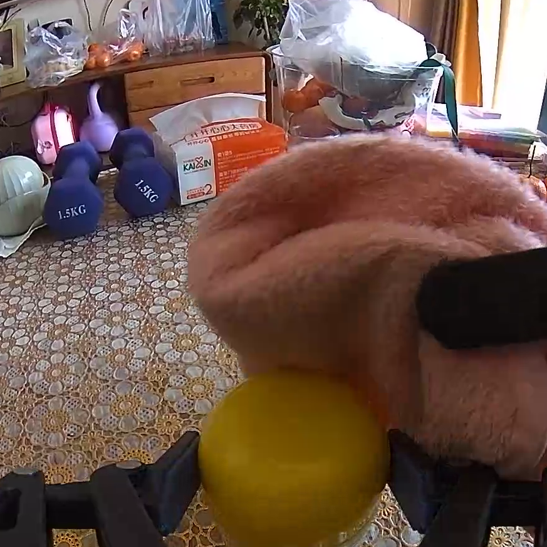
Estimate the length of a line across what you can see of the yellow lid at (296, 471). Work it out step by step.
Actual size: about 5.2 cm
Edges: (200, 471), (388, 471)
Apparent size = 388 - 200 = 188 px
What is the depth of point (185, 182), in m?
0.476
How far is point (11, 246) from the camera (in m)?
0.433
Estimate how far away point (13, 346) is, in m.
0.329
